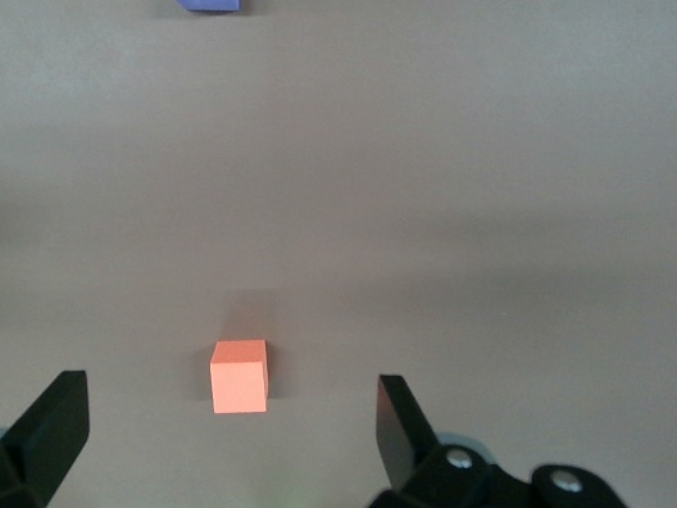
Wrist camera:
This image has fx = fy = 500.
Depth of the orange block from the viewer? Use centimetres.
About 56.7 cm.
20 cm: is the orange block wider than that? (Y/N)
N.
